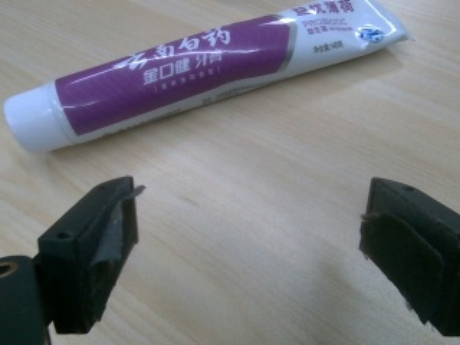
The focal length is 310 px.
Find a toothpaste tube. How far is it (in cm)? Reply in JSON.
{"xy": [194, 71], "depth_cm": 13.9}
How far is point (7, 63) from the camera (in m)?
0.190
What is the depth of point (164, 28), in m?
0.194
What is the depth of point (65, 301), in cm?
6.3
